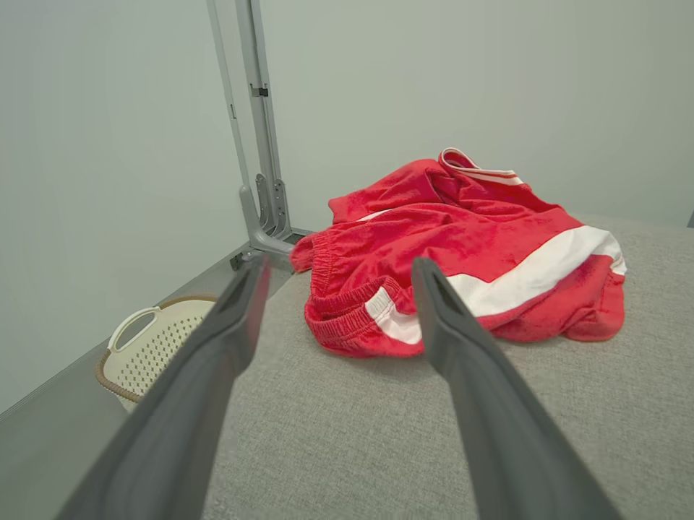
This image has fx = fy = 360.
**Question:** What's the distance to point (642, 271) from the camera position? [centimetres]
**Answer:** Maybe 34.3 cm.

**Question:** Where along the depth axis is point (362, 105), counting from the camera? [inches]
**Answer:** Somewhere near 33.4 in.

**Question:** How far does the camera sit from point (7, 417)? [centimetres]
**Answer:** That's 63.3 cm.

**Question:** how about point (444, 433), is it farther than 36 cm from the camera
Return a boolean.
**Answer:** false

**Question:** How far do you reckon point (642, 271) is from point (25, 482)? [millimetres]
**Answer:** I'd say 922 mm.

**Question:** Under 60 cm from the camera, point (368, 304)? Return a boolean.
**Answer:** true

